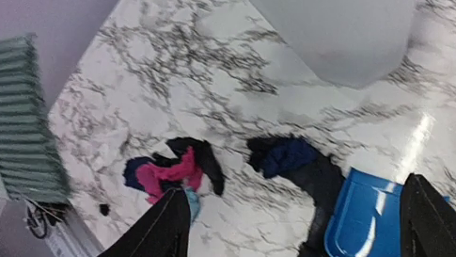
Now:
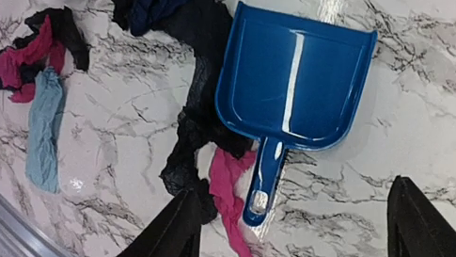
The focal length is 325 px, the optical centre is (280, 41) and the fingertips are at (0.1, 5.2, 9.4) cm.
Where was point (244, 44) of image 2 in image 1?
[351, 200]
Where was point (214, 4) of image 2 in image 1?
[331, 165]
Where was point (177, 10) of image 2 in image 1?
[302, 167]
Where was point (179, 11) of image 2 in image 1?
[303, 167]
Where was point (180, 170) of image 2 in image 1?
out of view
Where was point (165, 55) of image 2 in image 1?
[288, 196]
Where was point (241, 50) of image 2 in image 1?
[348, 204]
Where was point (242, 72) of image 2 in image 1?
[347, 219]
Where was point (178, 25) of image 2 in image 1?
[302, 178]
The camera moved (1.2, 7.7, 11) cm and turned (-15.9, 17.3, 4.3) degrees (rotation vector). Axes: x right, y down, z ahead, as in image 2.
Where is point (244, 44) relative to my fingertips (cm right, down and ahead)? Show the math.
Match in image 1: (351, 200)
Lens distortion: too large to triangulate
Estimated depth ~ 29.0 cm
Right of the camera = (x - centre x) * depth / focal length = (244 - 280) * 29.0 / 325 = -3.2 cm
Down from the camera = (y - centre y) * depth / focal length = (44 - 41) * 29.0 / 325 = 0.3 cm
Offset = (right, down, depth) - fingertips = (-3.2, 0.3, 29.0) - (0.1, 5.2, 9.4) = (-3.3, -4.9, 19.6) cm
Would closing now pinch that exact spot? no
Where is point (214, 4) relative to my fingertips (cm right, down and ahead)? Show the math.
Match in image 1: (331, 165)
Lens distortion: too large to triangulate
Estimated depth ~ 29.0 cm
Right of the camera = (x - centre x) * depth / focal length = (214 - 280) * 29.0 / 325 = -5.9 cm
Down from the camera = (y - centre y) * depth / focal length = (4 - 41) * 29.0 / 325 = -3.3 cm
Offset = (right, down, depth) - fingertips = (-5.9, -3.3, 29.0) - (0.1, 5.2, 9.4) = (-6.0, -8.5, 19.6) cm
Would closing now pinch that exact spot? no
